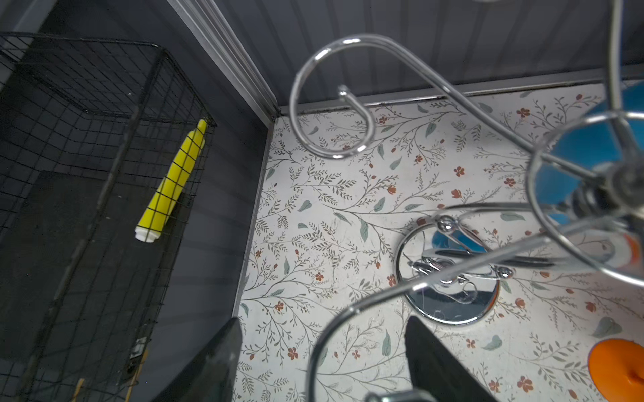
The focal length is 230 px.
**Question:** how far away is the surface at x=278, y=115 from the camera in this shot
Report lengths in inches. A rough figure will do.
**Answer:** 23 inches

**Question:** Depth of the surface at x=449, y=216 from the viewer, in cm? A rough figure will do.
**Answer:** 37 centimeters

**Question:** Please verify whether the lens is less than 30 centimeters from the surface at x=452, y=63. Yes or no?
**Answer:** no

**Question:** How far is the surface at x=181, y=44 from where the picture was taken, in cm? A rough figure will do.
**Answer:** 36 centimeters

